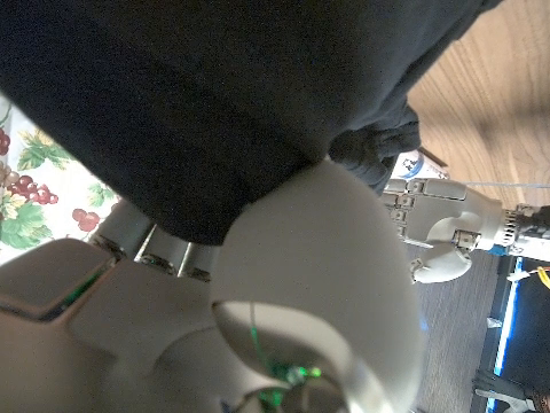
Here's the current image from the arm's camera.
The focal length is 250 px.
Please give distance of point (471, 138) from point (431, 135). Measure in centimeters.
Approximately 5.0 centimeters.
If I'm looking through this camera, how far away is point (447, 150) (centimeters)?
Approximately 50.5 centimeters.
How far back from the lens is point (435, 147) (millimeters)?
About 502 millimeters from the camera.
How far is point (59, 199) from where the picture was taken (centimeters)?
Roughly 42.9 centimeters.
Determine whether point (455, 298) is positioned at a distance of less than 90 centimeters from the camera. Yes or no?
no
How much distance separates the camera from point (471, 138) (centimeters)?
I'd estimate 44.7 centimeters.
